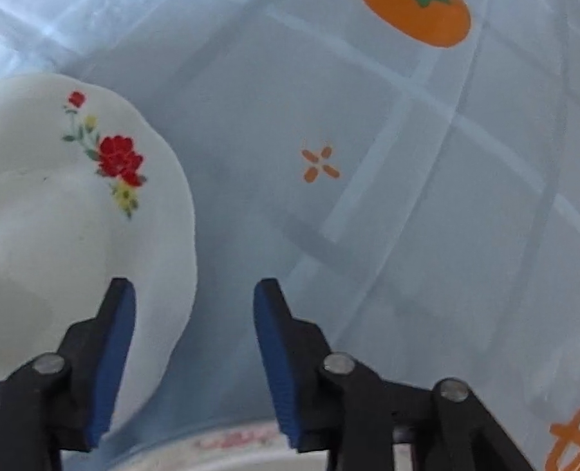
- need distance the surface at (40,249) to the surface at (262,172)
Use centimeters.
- Around 10.9 cm.
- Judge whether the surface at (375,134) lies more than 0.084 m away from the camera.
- yes
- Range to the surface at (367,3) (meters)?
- I'd estimate 0.221 m.
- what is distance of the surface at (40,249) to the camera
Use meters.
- 0.153 m or so.
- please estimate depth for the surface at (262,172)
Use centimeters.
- Its depth is about 17.9 cm.
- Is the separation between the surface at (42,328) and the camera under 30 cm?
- yes
